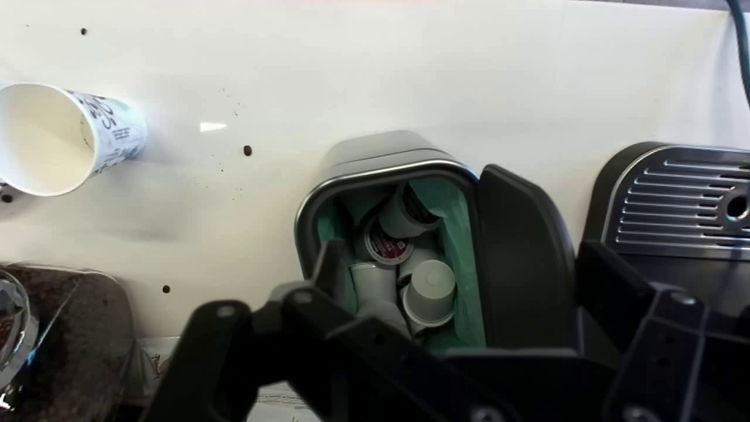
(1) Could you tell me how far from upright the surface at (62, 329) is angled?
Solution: 15°
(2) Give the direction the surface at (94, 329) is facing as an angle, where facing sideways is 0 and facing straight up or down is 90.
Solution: 4°
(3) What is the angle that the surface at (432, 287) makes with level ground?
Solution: 42°
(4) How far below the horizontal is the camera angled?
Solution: 75°
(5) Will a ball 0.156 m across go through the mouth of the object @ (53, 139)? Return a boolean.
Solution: False
